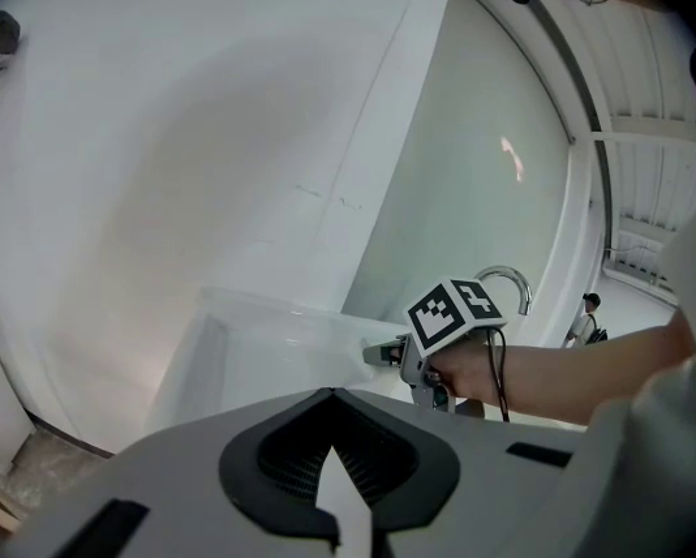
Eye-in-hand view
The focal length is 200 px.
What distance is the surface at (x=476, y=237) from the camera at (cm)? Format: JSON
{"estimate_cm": 70.1}

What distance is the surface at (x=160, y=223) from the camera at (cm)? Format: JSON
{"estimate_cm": 22.3}

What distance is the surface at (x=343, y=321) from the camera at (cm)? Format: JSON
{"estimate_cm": 37.5}

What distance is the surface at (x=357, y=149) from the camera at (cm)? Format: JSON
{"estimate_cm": 30.3}

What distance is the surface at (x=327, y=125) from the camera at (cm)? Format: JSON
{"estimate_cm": 27.4}

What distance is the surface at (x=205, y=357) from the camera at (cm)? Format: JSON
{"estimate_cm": 19.3}

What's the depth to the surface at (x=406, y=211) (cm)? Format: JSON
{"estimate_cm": 55.4}

